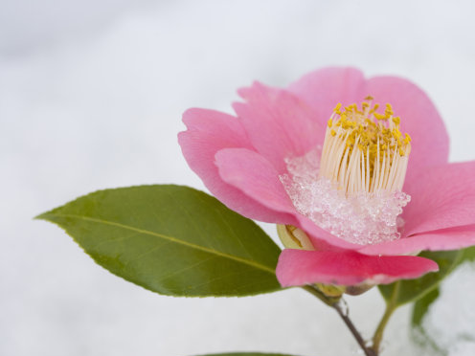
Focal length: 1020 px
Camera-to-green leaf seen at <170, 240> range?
Approximately 195 mm
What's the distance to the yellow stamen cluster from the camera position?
Approximately 193 mm
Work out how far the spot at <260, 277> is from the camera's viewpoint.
Approximately 200 mm
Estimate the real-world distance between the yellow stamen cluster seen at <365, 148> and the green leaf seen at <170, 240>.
Approximately 41 mm
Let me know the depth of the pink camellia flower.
Approximately 192 mm
